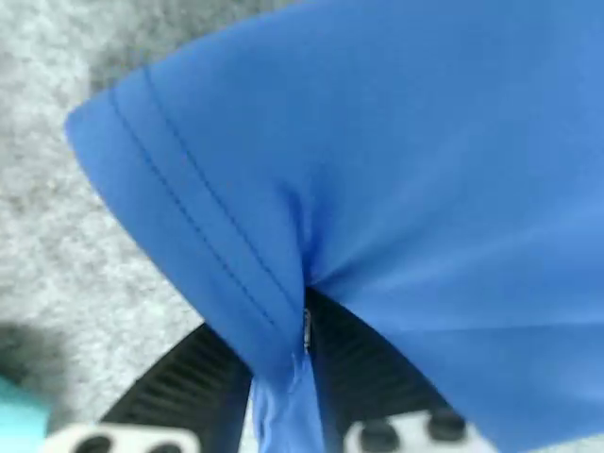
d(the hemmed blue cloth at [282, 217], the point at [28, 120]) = 5.4 cm.
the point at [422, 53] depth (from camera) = 7.4 cm.
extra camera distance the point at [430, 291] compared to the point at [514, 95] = 3.0 cm.
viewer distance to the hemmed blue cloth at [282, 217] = 9.0 cm.
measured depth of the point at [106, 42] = 7.8 cm.
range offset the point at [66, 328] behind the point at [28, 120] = 3.0 cm.
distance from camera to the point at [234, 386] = 9.2 cm.
